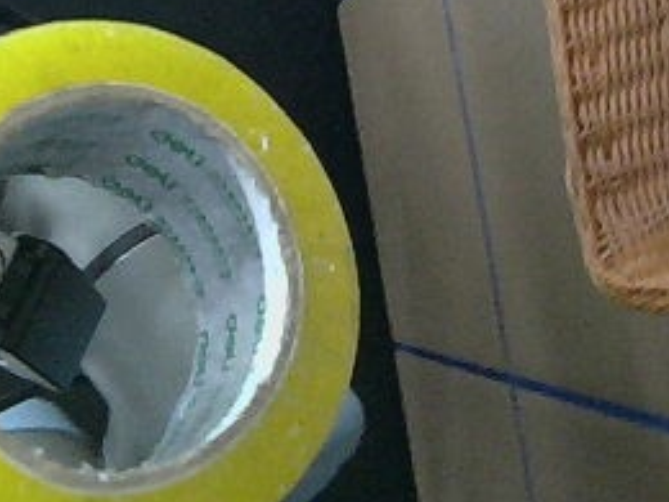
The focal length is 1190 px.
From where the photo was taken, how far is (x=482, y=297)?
1.023 metres

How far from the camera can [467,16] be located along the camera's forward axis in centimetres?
93.4

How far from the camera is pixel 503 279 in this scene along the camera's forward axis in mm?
961

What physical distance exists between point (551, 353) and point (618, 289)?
313 millimetres

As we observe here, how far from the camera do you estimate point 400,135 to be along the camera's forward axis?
1.196m

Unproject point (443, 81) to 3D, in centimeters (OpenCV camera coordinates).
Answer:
(9.5, -14.6, 101.9)

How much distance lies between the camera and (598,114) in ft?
1.954

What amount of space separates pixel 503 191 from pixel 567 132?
319 mm

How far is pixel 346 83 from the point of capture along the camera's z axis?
1.394 m

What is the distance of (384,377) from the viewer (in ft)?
4.574

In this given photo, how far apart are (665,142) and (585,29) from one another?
0.069 metres

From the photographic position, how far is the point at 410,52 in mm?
1110

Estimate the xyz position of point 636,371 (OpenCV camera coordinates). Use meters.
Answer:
(0.186, 0.074, 0.749)

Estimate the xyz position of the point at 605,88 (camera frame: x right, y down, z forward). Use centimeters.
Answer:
(13.6, -8.1, 59.3)

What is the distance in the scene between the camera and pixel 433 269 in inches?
45.82
